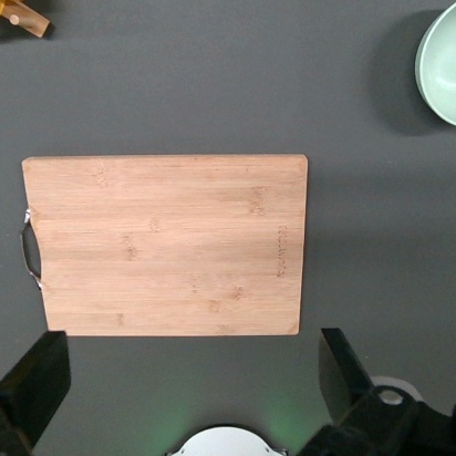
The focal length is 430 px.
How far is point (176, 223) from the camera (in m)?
0.515
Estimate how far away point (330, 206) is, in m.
0.522
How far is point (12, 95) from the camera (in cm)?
48.3
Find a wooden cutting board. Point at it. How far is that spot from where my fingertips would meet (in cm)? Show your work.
Where the fingertips would meet: pixel (195, 357), depth ≈ 16.4 cm
Wooden cutting board: pixel (158, 245), depth ≈ 52.3 cm
Ahead = object depth − fingertip depth = 52.3 − 16.4 = 35.9 cm
Right of the fingertips ≈ -6.7 cm
Down from the fingertips ≈ -0.1 cm
Straight-line distance = √(ahead² + right² + down²) = √(35.9² + (-6.7)² + (-0.1)²) = 36.5 cm
